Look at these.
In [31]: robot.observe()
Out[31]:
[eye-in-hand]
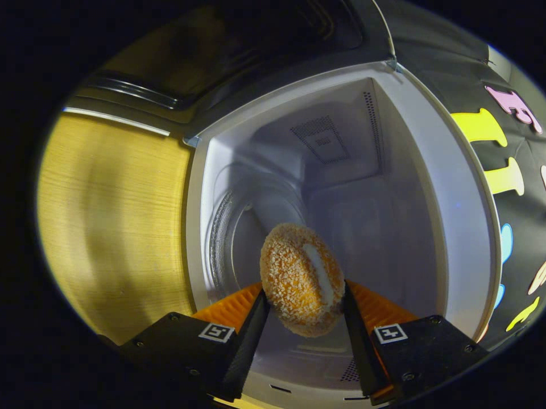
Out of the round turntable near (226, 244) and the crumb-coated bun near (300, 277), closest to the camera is the crumb-coated bun.
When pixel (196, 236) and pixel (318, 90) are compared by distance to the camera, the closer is pixel (318, 90).
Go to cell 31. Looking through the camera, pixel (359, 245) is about 0.334 m away.
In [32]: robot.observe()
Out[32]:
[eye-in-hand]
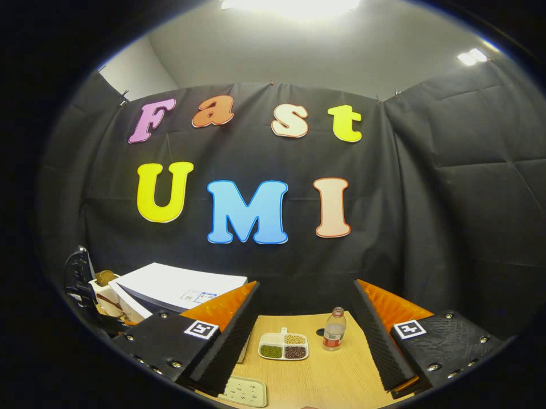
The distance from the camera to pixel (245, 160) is 0.804 m.
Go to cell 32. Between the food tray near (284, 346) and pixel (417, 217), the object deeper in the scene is pixel (417, 217).
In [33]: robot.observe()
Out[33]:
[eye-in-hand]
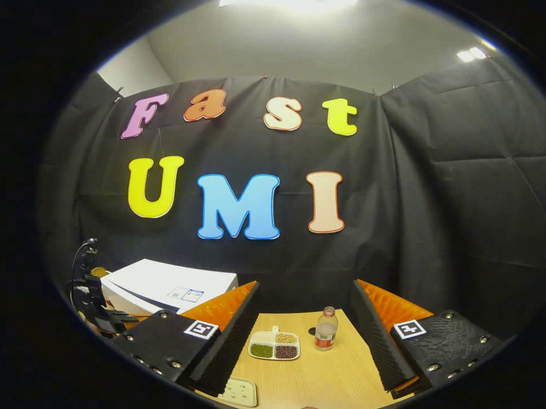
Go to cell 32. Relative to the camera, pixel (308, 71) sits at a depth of 1.267 m.
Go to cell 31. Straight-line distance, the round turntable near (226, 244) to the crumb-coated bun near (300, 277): 0.092 m.
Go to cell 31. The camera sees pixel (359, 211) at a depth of 0.341 m.
